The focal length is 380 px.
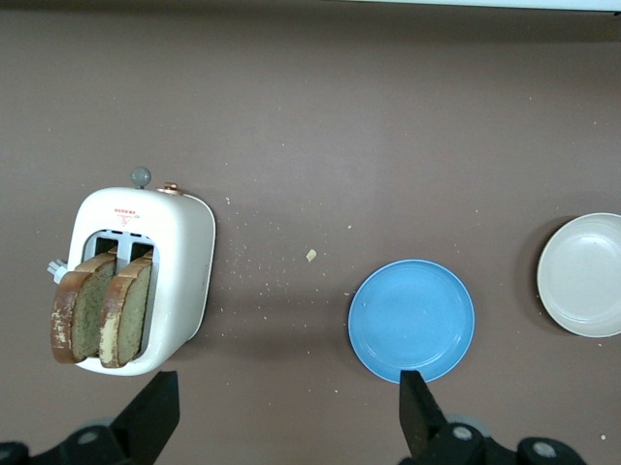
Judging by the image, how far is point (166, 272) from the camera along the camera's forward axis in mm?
432

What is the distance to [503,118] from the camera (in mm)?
591

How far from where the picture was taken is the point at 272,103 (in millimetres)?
581

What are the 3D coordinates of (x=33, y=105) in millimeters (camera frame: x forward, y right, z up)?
(572, -431, 202)

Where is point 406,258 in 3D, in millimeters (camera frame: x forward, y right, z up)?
(600, 147, -35)

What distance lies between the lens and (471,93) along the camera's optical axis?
588mm

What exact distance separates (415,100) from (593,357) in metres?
0.513

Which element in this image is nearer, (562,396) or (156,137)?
(156,137)

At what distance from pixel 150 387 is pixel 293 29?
579 millimetres

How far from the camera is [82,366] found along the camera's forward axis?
43.7 cm

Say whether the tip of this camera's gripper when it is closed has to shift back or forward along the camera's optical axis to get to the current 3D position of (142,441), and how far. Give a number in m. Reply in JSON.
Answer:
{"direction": "back", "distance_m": 0.045}

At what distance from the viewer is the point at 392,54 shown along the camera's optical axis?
0.582 m

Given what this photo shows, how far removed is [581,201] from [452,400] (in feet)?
1.262

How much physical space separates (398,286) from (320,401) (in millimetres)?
226

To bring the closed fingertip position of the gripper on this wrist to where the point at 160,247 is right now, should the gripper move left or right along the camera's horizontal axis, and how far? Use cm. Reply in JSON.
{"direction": "left", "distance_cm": 16.5}

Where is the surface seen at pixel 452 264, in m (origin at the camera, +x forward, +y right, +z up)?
(0.602, 0.223, -0.046)

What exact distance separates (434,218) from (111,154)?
516 millimetres

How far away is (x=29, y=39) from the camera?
56.7cm

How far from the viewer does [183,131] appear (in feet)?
1.903

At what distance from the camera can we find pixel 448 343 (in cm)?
59.8

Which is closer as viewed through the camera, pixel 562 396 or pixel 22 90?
pixel 22 90

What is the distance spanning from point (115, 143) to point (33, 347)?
35.0 centimetres

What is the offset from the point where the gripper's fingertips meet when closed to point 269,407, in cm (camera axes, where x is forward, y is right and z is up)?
(44.2, -6.2, -21.5)

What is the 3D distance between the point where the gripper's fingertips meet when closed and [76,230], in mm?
379

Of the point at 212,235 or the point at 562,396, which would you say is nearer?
the point at 212,235
